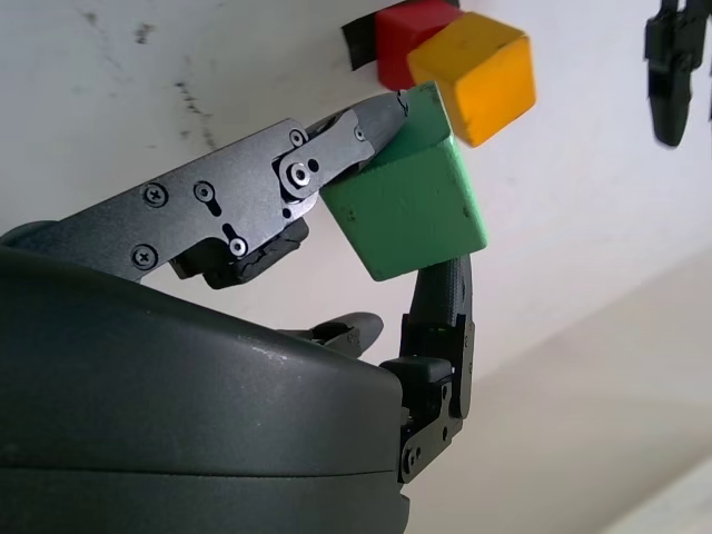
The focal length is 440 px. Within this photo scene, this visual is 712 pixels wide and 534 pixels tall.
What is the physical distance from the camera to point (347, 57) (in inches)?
11.05

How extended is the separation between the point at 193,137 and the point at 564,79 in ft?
0.976

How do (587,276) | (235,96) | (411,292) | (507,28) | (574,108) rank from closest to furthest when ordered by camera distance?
(507,28), (235,96), (574,108), (411,292), (587,276)

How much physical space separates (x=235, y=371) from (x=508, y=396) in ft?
2.389

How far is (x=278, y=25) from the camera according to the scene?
25.1cm

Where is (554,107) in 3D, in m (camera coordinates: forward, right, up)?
(0.376, 0.164, 0.139)

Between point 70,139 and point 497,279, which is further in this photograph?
point 497,279

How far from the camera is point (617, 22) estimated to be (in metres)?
0.347

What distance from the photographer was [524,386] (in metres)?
0.726

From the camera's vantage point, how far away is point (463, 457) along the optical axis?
681 millimetres

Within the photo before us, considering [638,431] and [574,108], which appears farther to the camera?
[638,431]

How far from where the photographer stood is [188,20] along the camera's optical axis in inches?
9.12

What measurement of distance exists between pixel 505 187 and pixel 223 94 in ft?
0.884

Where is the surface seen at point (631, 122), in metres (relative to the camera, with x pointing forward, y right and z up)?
(0.428, 0.263, 0.143)

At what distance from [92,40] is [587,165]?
42.8 cm

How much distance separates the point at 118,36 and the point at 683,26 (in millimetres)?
318

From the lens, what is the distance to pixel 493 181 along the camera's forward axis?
406 mm

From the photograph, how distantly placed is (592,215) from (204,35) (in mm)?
443

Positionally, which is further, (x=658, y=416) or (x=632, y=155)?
(x=658, y=416)

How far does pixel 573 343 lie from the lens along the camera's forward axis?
2.339 ft

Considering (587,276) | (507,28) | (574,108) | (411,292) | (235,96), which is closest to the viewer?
(507,28)

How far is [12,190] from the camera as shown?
0.247 meters

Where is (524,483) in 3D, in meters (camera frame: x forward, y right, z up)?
(0.664, 0.243, -0.329)
